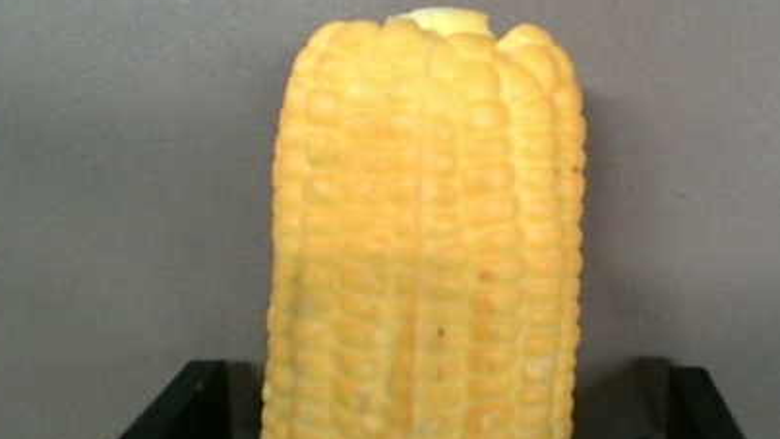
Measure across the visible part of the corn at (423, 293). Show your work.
Actual span ≈ 4.7 cm
Endpoints: (274, 287), (577, 300)
Span in pixels = √((577 − 274)² + (300 − 287)²) = 303 px
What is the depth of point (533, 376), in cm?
11.0
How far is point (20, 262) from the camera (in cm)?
15.3
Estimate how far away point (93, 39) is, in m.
0.154
